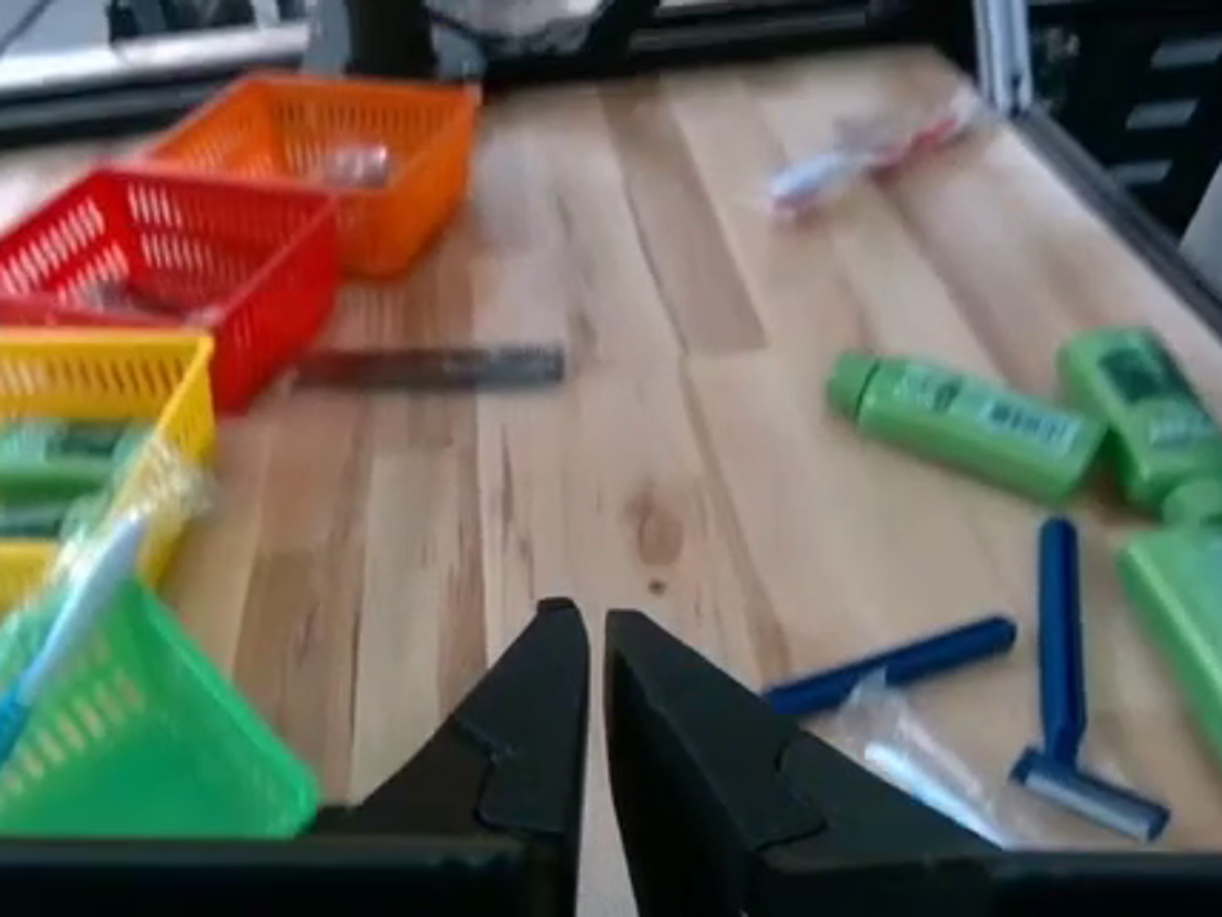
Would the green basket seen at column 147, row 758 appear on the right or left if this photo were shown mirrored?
right
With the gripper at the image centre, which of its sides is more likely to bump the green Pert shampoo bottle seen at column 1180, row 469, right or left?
right
